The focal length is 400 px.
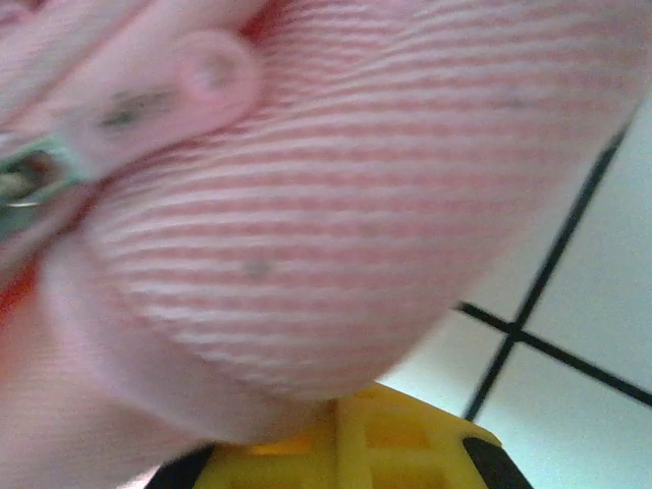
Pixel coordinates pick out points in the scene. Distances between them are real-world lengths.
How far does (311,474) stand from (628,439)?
108mm

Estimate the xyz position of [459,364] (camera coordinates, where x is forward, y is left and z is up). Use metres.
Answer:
(0.130, -0.043, -0.037)

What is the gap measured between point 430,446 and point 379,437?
12 millimetres

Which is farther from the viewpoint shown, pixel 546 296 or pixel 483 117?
pixel 546 296

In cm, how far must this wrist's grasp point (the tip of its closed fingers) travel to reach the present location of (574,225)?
8.9

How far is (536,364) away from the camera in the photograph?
123 mm

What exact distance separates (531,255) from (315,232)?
10.3cm

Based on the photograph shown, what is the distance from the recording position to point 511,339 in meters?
0.12

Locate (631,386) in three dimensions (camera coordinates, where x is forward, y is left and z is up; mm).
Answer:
(114, -88, -40)

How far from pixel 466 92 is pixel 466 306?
0.318ft

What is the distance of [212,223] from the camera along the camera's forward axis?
0.154ft

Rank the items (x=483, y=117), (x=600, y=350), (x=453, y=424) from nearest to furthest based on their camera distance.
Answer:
1. (x=483, y=117)
2. (x=453, y=424)
3. (x=600, y=350)

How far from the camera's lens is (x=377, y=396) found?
7.7 centimetres

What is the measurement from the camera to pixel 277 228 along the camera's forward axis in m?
0.05

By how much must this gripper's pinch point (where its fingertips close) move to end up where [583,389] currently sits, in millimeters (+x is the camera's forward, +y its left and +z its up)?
(25, -74, -7)

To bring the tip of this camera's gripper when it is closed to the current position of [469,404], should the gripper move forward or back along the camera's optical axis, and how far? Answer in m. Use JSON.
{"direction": "forward", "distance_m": 0.035}

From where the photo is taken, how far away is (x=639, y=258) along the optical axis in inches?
4.56

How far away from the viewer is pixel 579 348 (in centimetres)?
11.9

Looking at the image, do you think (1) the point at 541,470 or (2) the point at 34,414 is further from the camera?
(1) the point at 541,470

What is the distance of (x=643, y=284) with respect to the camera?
0.12m

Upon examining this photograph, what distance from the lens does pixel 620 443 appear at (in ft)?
0.38

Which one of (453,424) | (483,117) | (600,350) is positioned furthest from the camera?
(600,350)

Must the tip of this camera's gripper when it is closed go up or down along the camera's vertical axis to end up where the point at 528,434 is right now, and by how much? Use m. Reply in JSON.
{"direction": "down", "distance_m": 0.022}

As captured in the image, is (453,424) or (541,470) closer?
(453,424)

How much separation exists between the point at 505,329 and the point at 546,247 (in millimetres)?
29

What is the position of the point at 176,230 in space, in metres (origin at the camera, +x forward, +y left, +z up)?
(0.048, 0.018, 0.002)

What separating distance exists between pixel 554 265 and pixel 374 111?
102 mm
